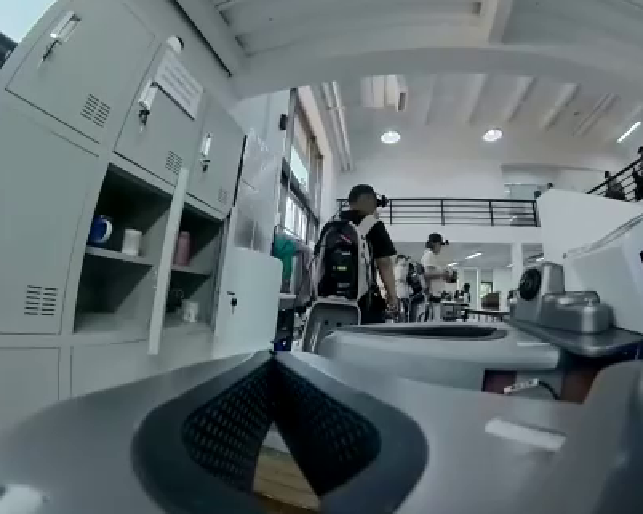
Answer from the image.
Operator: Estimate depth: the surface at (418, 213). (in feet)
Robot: 21.0 feet
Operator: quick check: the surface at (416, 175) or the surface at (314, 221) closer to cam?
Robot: The surface at (314, 221)
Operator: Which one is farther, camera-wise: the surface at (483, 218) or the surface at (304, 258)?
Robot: The surface at (483, 218)
